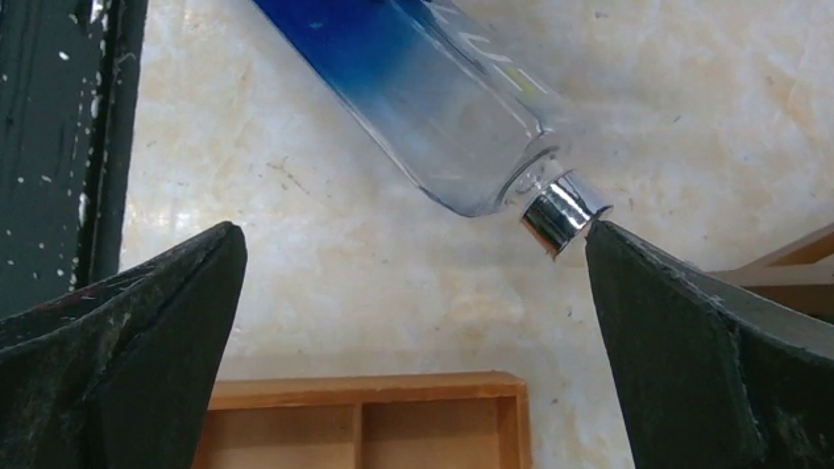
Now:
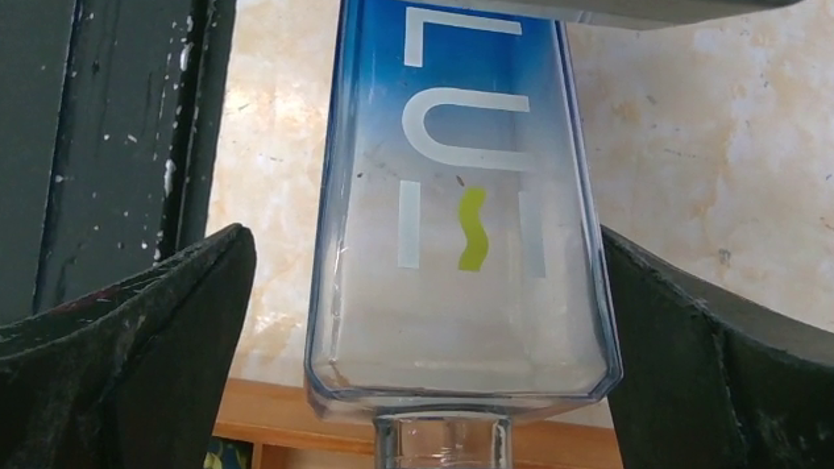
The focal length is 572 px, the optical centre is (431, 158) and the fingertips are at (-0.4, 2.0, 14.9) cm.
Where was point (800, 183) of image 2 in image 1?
[597, 160]
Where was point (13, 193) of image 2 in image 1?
out of view
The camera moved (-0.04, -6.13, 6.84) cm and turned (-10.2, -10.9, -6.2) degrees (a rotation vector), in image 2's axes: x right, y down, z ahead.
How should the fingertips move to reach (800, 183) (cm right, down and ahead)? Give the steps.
Same point in image 1: (597, 160)
Lens distortion: small
Corrected for the turn = (597, 160) rotated by (10.2, 10.9, 6.2) degrees = (731, 79)
Disparity in y = 79 − 183 = -104 px
Pixels from centre = 79 − 158 = -79 px
Depth = (focal length × move down − pixels from centre × move ahead) / disparity = (572 × (-6.13) − (-79) × 6.84) / (-104) = (-3506.36 − (-540.36)) / (-104) = -2966 / (-104) = 28.5 cm
Right of the camera ≈ 18.6 cm
Down from the camera ≈ 1.3 cm
Offset = (right, down, depth) − fingertips = (18.6, 1.3, 28.5) − (-0.4, 2.0, 14.9) = (19.0, -0.7, 13.6) cm
Between the fingers? no
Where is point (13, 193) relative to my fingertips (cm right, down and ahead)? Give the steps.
Same point in image 1: out of view, so can't triangulate
Estimated depth ≈ 29.6 cm
Right of the camera ≈ -21.9 cm
Down from the camera ≈ 1.8 cm
Offset = (right, down, depth) − fingertips = (-21.9, 1.8, 29.6) − (-0.4, 2.0, 14.9) = (-21.5, -0.2, 14.7) cm
Between the fingers? no
